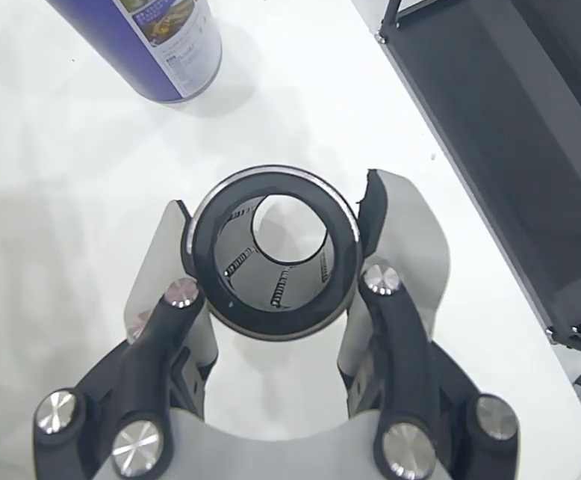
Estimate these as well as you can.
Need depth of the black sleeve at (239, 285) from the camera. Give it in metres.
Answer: Looks like 0.105m.
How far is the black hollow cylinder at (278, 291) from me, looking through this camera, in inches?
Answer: I'd say 4.4in.
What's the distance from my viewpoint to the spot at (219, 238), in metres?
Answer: Estimated at 0.100m.
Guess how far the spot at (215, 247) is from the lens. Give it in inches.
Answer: Maybe 3.9in.
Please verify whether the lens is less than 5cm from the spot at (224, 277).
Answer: No.
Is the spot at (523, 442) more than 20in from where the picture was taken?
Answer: No.
